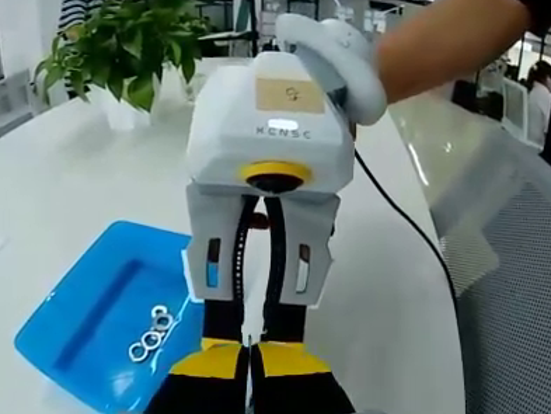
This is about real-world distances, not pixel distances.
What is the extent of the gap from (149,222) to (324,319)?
0.798 feet

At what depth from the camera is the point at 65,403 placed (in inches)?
6.09

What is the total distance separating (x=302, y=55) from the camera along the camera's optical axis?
11.1 cm

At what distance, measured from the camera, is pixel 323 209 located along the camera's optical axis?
0.164 metres

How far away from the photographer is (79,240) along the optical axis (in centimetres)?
31.5

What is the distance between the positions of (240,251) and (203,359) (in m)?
0.078

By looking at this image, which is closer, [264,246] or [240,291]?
[240,291]

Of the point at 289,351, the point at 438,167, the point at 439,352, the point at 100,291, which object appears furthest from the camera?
the point at 438,167

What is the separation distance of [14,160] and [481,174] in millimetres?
932

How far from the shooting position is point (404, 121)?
3453 mm

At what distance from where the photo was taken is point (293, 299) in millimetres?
157

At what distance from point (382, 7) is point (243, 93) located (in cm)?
657.5

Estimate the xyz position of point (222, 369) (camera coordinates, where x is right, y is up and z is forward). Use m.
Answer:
(-0.016, -0.053, 0.086)

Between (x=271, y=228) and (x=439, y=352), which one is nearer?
(x=271, y=228)

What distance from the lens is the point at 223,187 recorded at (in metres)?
0.148

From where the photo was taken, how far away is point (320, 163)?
4.19 inches

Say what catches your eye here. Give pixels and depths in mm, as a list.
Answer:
- shallow rectangular blue plastic tray (94, 322): 223 mm

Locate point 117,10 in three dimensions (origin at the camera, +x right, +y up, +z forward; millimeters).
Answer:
(-330, 431, 470)
